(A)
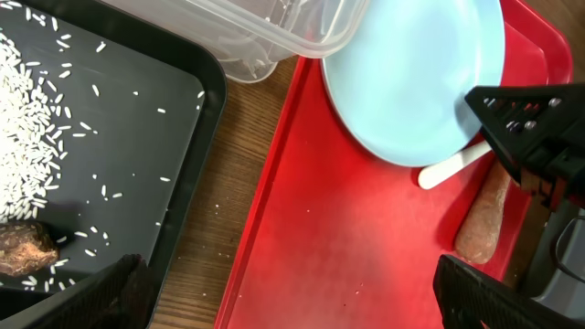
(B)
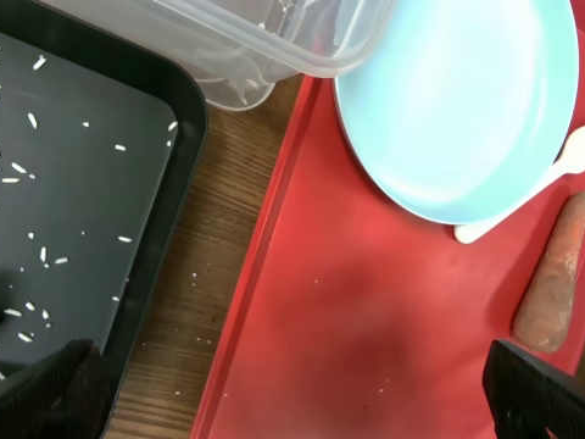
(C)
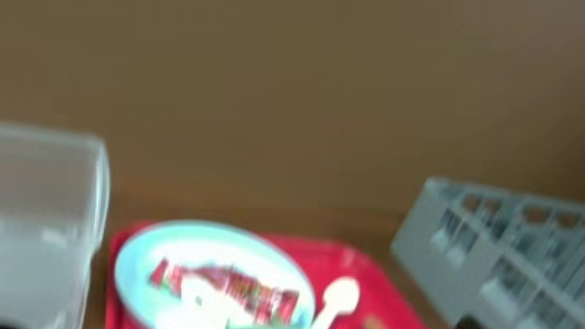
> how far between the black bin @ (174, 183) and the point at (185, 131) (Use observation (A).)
~37 mm
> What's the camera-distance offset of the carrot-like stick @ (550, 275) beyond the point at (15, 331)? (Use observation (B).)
102 mm farther.
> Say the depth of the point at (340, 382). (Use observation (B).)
Maybe 259 mm.
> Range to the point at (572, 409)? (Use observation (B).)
About 65 mm from the camera.
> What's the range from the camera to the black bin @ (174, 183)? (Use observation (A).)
It's about 206 mm away.
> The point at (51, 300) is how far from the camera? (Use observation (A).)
Close to 64 mm.
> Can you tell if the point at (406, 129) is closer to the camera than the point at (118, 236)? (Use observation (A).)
no
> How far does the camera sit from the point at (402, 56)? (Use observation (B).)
I'd say 242 mm.
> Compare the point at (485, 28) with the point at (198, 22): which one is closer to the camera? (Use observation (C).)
The point at (198, 22), I think.
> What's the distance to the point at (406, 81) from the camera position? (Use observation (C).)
It's roughly 672 mm from the lens.
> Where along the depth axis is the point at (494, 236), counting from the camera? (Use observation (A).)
Looks like 286 mm.
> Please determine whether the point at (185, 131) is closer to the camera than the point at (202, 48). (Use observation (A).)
no
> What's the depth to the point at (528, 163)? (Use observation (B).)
Around 275 mm.
